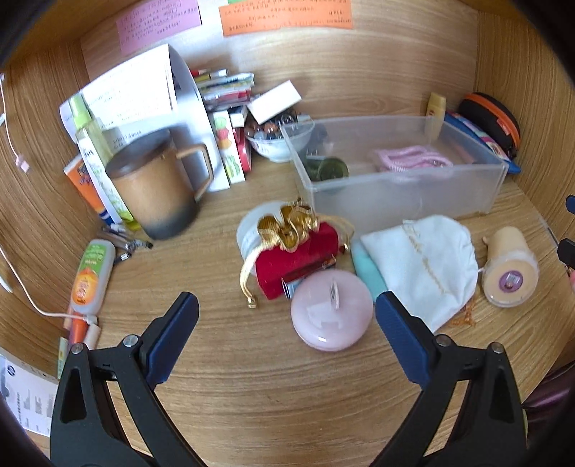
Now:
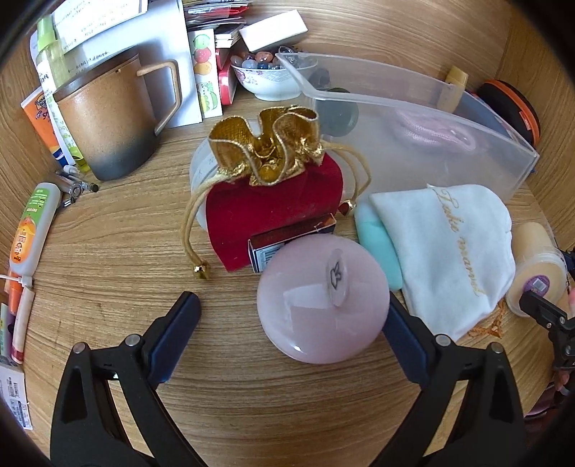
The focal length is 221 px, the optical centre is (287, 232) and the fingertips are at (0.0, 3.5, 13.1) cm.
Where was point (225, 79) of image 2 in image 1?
[243, 150]
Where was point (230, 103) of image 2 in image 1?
[249, 168]
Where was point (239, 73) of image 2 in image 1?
[253, 143]
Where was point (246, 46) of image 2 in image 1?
[255, 119]
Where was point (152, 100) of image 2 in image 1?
[189, 175]
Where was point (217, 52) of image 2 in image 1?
[234, 130]
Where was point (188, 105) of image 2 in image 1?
[217, 175]
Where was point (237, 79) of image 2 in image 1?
[252, 147]
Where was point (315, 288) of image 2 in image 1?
[324, 304]
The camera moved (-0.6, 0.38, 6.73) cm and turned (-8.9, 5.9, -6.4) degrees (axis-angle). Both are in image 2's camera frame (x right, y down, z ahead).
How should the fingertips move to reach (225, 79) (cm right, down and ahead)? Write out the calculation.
In image 1: (243, 150)
Lens distortion: too large to triangulate
Depth by eye ≈ 18.8 cm
Right of the camera ≈ -6.6 cm
Down from the camera ≈ -16.2 cm
From the fingertips = (right, down, depth) − fingertips = (-6.6, -16.2, 18.8) − (0.0, 3.5, 13.1) = (-6.6, -19.7, 5.7) cm
If I closed now, would that point be between the fingertips? no
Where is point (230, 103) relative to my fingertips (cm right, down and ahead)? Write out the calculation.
In image 1: (249, 168)
Lens distortion: too large to triangulate
Depth by eye ≈ 21.4 cm
Right of the camera ≈ -6.4 cm
Down from the camera ≈ -14.6 cm
From the fingertips = (right, down, depth) − fingertips = (-6.4, -14.6, 21.4) − (0.0, 3.5, 13.1) = (-6.4, -18.1, 8.3) cm
If I closed now, would that point be between the fingertips? no
